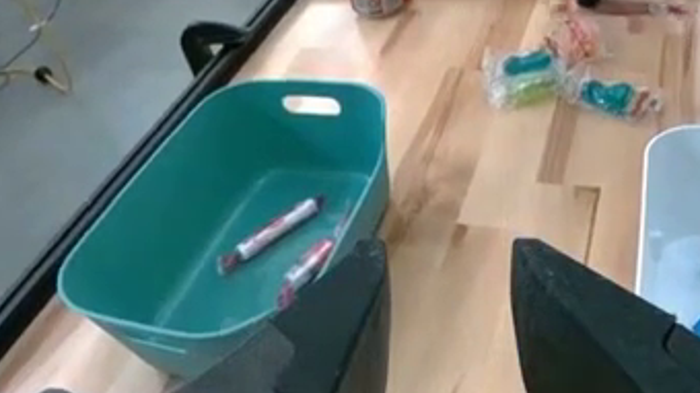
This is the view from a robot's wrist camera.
Question: Between the spot at (383, 225) and the teal bin at pixel (171, 258), what's the distance?
Answer: approx. 0.14 metres

Question: I wonder if the spot at (478, 350) is further away from the camera than the teal bin at pixel (171, 258).
Answer: no

Question: camera to the spot at (383, 225) distance pls
Answer: approx. 0.46 metres

Question: Less than 0.8 metres from the camera: is that where the spot at (118, 210) is?
Answer: yes

Question: Say the depth of the spot at (573, 60).
Answer: approx. 0.52 metres

Question: Tell me the distance between the camera and the spot at (406, 249).
Answer: approx. 0.44 metres

Question: Is the spot at (536, 287) nearer than 0.06 metres to the camera or not?
Answer: no

